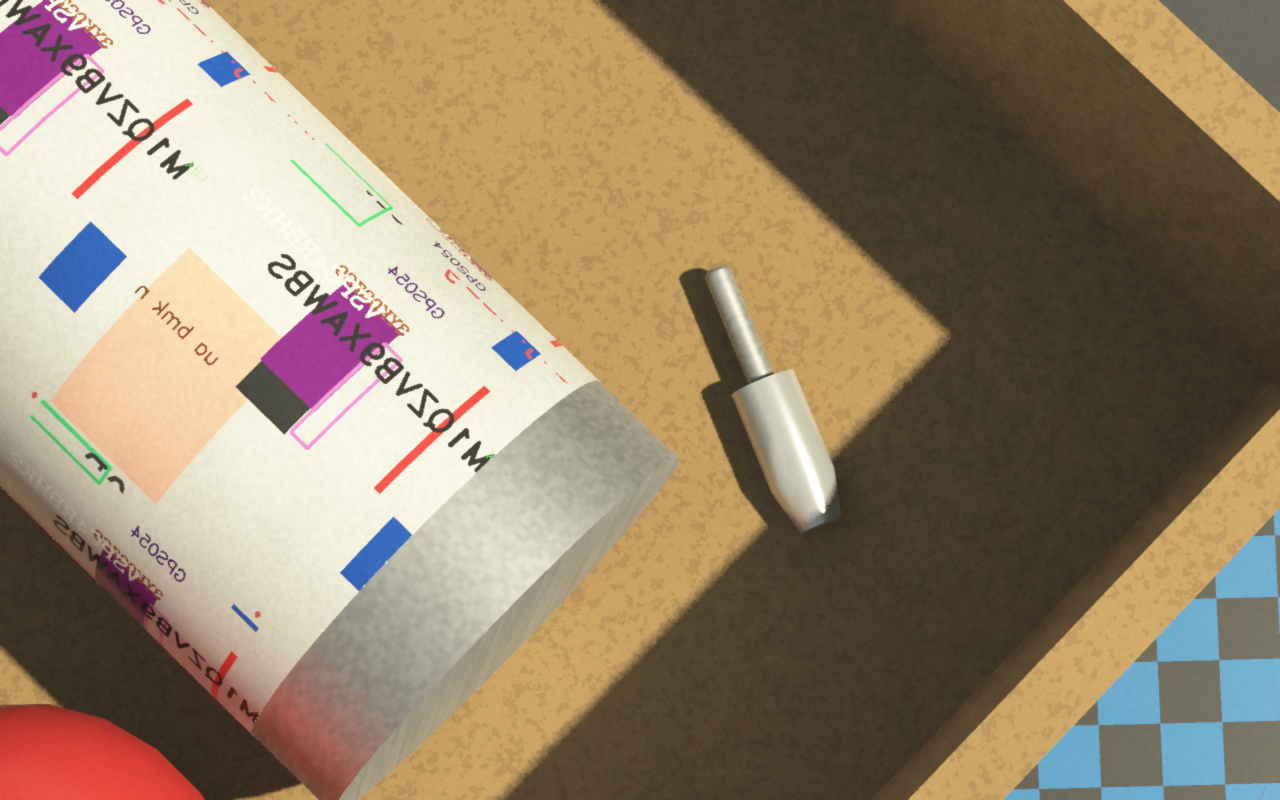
How far off is the plug @ (777, 418) from whoever took this picture? Answer in a sentence. The z-distance from the camera to the plug @ (777, 418) is 46.4 centimetres.
Determine whether the spot at (1090, 327) is positioned farther from the camera than the spot at (121, 304). True or false? true
I want to know how far the spot at (812, 644) is from the spot at (358, 554). Reply in plain English. Straight-line distance, the spot at (812, 644) to the spot at (358, 554): 9.0 centimetres.
need distance the spot at (121, 304) to the plug @ (777, 418)
Answer in a sentence. The straight-line distance between the spot at (121, 304) and the plug @ (777, 418) is 10.2 centimetres.
Please determine whether the spot at (358, 554) is closer to the camera than the spot at (564, 303). True or false? true
The spot at (812, 644) — depth? Answer in a sentence. The distance from the camera to the spot at (812, 644) is 46.9 centimetres.
